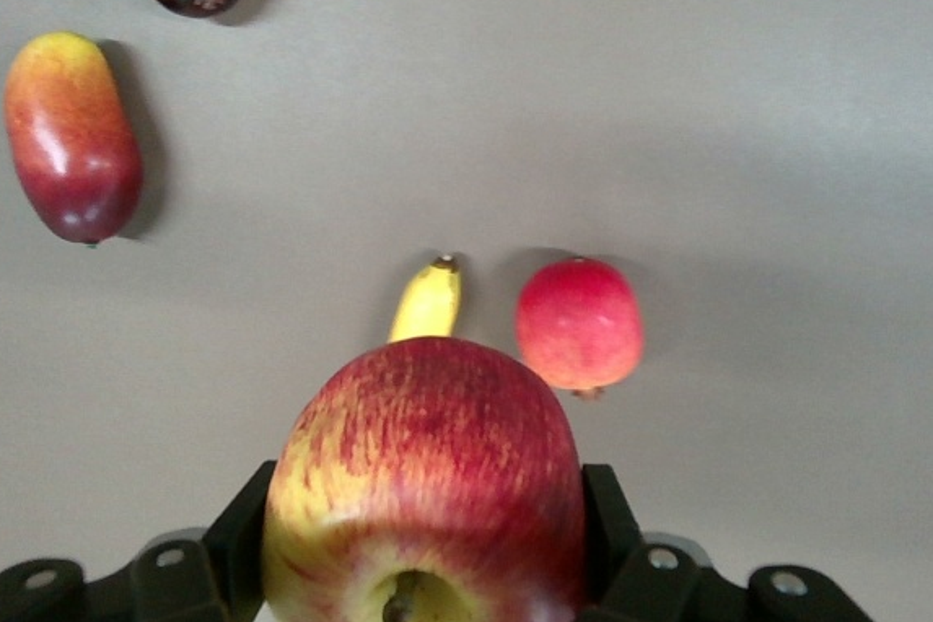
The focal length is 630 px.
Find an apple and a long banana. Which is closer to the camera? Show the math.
Apple: pixel (425, 510), depth ≈ 11.2 cm
Long banana: pixel (429, 306), depth ≈ 38.6 cm
Depths: 11.2 < 38.6
Closer to the camera: apple
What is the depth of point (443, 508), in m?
0.11
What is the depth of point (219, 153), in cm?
40.2
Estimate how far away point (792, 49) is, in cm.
36.9
